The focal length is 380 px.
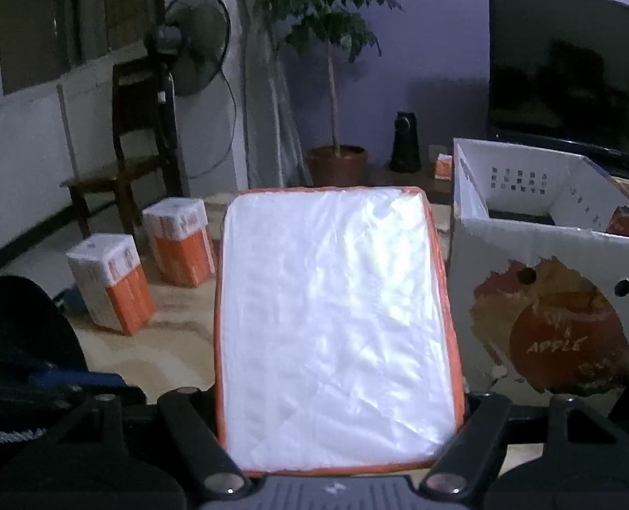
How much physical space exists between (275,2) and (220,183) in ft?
2.603

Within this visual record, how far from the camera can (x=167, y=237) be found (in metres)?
0.562

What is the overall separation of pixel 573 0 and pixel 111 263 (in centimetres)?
153.9

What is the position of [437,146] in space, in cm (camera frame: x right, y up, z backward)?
(53.4, 48.9, -156.9)

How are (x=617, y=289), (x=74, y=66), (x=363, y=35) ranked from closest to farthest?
1. (x=617, y=289)
2. (x=363, y=35)
3. (x=74, y=66)

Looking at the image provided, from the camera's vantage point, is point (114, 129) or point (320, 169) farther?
point (114, 129)

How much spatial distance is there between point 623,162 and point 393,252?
159.0 centimetres

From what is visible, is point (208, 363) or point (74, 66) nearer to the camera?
point (208, 363)

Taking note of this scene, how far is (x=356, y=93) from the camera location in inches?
64.09

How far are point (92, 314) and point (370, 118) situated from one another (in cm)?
148.7

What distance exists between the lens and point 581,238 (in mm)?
220

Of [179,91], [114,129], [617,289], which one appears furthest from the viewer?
[114,129]

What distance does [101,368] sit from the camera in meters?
0.434

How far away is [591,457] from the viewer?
4.9 centimetres

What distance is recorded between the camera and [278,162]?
154.0 cm

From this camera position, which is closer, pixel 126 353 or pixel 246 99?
pixel 126 353

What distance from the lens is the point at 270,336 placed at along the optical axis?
0.307 feet

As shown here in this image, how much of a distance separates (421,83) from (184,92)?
0.991 metres

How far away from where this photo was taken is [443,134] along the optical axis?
61.61 inches

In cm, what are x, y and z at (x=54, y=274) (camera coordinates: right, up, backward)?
(-135.5, -7.4, -162.7)

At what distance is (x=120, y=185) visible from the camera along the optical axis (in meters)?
1.402

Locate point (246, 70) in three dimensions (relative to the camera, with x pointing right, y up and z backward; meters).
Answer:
(-0.291, 0.772, -1.430)

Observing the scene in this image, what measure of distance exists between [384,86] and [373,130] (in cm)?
22.0
